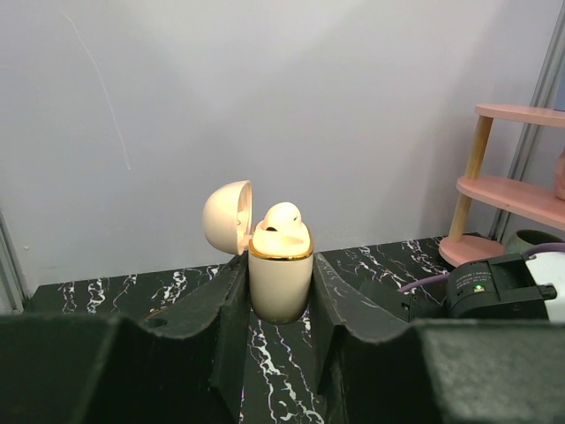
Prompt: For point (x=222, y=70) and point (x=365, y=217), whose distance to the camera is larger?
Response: That would be point (x=365, y=217).

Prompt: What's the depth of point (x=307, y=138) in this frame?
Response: I'd say 72.2 cm.

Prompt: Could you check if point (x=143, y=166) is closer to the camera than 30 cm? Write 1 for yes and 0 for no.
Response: 0

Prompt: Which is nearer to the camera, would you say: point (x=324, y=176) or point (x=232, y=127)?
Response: It looks like point (x=232, y=127) is nearer.

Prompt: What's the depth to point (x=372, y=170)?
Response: The depth is 80.2 cm.

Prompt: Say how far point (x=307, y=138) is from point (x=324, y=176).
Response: Close to 9.8 cm.

